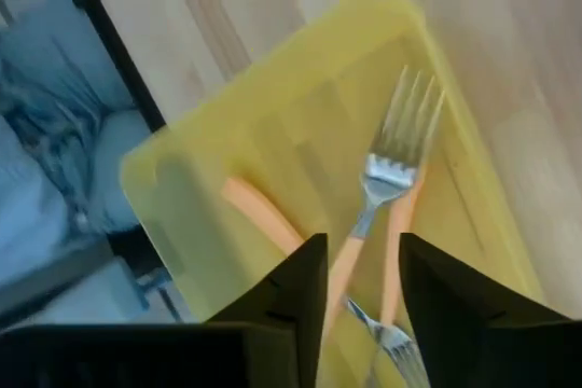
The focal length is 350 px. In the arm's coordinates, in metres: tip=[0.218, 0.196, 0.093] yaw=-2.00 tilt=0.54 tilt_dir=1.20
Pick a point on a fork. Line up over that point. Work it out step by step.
Fork: at (400, 144)
Going straight down, the gripper lands at: (447, 170)
Error right in the image ~ -0.025 m
Error up in the image ~ 0.011 m
Image right, in the arm's axes = (cos(yaw), sin(yaw)) = (cos(-2.00), sin(-2.00)) = (-0.416, -0.909)
Image up, in the arm's axes = (-sin(yaw), cos(yaw)) = (0.909, -0.416)
Move = error right * image right + error up * image up = -0.025 * (-0.416, -0.909) + 0.011 * (0.909, -0.416) = (0.020, 0.018) m
Target = tip + move = (0.218, 0.196) + (0.020, 0.018) = (0.238, 0.214) m
Distance to move = sqrt(0.020**2 + 0.018**2) = 0.027 m
Lined up already (within 0.02 m)? 0.027 >= 0.02, so no
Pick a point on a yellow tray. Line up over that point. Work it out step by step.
Yellow tray: at (280, 134)
Going straight down, the gripper lands at: (447, 170)
Error right in the image ~ -0.101 m
Error up in the image ~ 0.009 m
Image right, in the arm's axes = (cos(yaw), sin(yaw)) = (cos(-2.00), sin(-2.00)) = (-0.416, -0.909)
Image up, in the arm's axes = (-sin(yaw), cos(yaw)) = (0.909, -0.416)
Move = error right * image right + error up * image up = -0.101 * (-0.416, -0.909) + 0.009 * (0.909, -0.416) = (0.050, 0.088) m
Target = tip + move = (0.218, 0.196) + (0.050, 0.088) = (0.268, 0.284) m
Distance to move = sqrt(0.050**2 + 0.088**2) = 0.101 m
Lined up already (within 0.02 m)? 0.101 >= 0.02, so no
